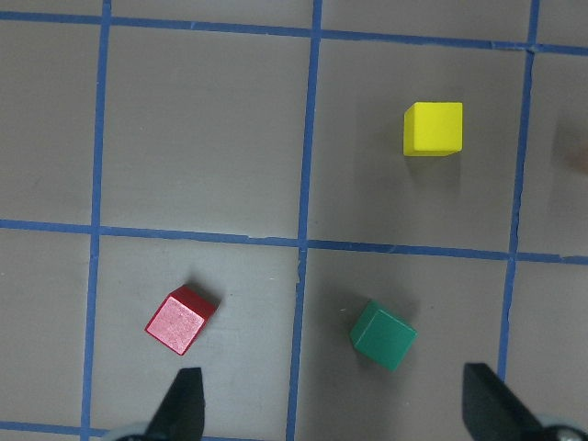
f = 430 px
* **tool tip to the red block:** 31cm.
